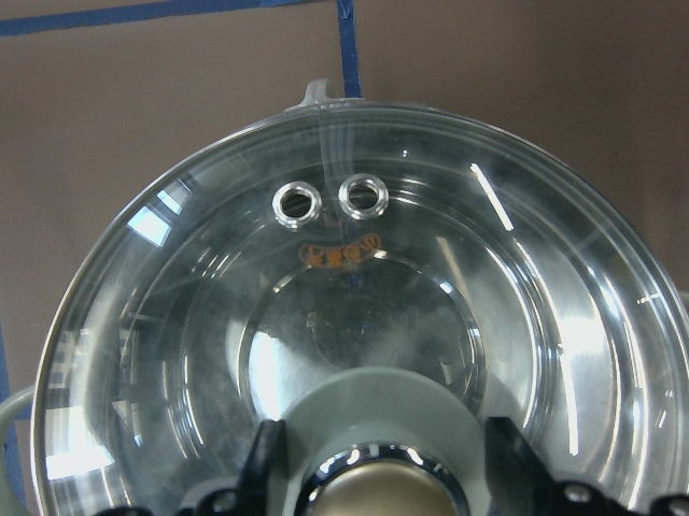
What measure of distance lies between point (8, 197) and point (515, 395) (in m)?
0.32

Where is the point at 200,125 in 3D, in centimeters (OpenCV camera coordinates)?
(-9.2, -7.9, 30.5)

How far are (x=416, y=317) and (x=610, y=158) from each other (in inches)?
6.74

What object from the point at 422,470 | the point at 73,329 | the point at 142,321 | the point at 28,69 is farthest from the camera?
the point at 28,69

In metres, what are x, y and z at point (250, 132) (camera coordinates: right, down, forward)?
(-0.036, -0.043, 0.177)

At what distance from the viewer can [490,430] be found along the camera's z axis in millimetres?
143

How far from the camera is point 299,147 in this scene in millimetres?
187

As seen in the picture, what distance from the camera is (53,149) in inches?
12.00

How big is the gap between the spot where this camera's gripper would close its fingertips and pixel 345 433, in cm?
2.7

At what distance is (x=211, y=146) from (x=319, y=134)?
3.9 centimetres

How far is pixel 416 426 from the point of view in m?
0.14

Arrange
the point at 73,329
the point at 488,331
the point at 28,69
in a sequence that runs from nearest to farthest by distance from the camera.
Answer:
the point at 73,329 < the point at 488,331 < the point at 28,69

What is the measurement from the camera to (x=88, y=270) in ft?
0.56

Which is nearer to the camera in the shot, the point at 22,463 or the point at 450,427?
the point at 450,427

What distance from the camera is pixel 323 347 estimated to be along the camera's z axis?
0.24 m

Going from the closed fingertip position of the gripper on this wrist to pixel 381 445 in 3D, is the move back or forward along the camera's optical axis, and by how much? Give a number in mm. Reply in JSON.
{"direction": "back", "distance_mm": 29}

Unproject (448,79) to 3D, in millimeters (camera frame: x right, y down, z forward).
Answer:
(60, -108, 304)

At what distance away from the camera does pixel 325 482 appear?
0.408 ft

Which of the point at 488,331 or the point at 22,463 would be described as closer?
the point at 488,331

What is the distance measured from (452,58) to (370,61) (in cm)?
5.0

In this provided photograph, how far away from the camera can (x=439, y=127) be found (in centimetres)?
17.7

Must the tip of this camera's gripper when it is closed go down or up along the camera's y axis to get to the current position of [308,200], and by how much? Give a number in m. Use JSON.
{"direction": "up", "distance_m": 0.083}

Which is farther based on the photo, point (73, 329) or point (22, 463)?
point (22, 463)

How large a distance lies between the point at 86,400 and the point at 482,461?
13.9cm

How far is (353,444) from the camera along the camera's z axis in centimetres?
13.2

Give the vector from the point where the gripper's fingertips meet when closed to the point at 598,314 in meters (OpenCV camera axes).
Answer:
(0.085, -0.037, 0.033)

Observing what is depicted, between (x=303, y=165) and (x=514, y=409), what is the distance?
0.16 m
